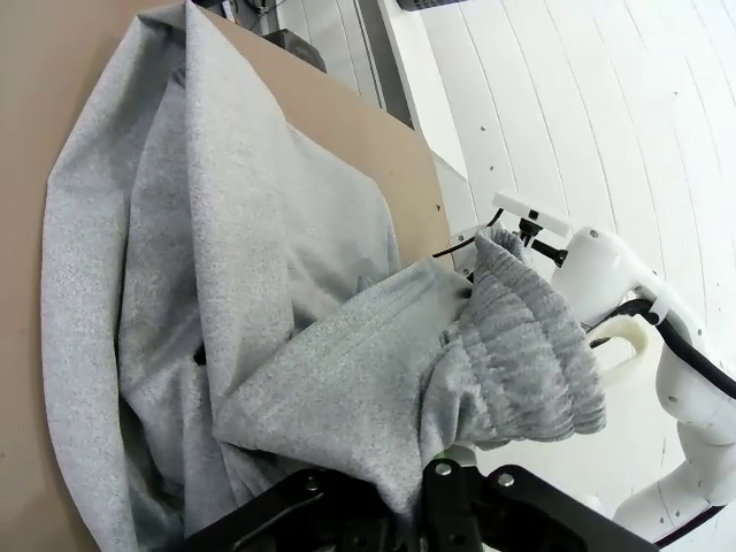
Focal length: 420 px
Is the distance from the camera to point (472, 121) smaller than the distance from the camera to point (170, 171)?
No
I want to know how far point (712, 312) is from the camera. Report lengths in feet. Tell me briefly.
Looks like 4.8 feet.
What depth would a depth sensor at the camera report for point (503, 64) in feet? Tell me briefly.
About 5.1 feet.
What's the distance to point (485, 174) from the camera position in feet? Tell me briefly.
5.5 feet, roughly.
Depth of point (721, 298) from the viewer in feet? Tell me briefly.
Its depth is about 4.7 feet.
